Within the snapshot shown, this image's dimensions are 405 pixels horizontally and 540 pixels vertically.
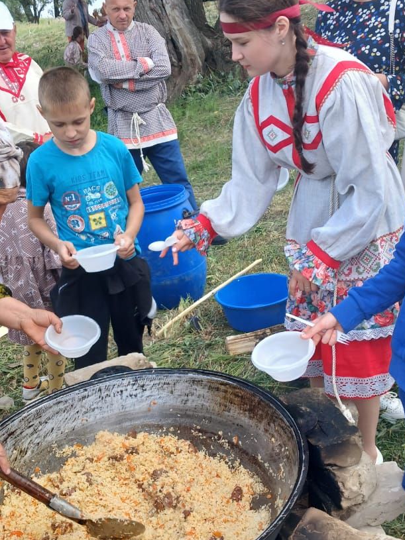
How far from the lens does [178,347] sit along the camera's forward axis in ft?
13.2

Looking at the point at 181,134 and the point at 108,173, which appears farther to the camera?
the point at 181,134

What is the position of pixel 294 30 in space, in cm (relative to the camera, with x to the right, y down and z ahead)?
(32, -84, 221)

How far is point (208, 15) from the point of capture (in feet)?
44.3

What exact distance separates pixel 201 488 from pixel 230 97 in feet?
26.5

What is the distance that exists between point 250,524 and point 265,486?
7.2 inches

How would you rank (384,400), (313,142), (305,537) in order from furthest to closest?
(384,400)
(313,142)
(305,537)

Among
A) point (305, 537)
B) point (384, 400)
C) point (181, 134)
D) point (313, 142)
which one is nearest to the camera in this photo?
point (305, 537)

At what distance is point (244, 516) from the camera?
7.05ft

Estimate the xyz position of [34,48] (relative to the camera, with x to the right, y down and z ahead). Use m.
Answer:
(-4.26, -5.63, 16.06)

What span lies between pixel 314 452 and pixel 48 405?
1.03 metres

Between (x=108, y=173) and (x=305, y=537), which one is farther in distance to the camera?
(x=108, y=173)

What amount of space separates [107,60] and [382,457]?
154 inches

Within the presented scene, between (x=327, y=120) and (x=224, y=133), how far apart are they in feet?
20.6

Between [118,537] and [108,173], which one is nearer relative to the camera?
[118,537]

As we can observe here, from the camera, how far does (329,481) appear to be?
2133 millimetres

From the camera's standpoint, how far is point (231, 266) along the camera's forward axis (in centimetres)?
496

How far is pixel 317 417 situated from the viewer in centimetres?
226

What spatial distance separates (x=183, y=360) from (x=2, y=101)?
87.7 inches

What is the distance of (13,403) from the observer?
3772mm

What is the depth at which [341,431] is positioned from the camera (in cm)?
219

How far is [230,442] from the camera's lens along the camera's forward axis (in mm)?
2431

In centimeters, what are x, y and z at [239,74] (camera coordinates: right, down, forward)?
(60, -314, 1009)
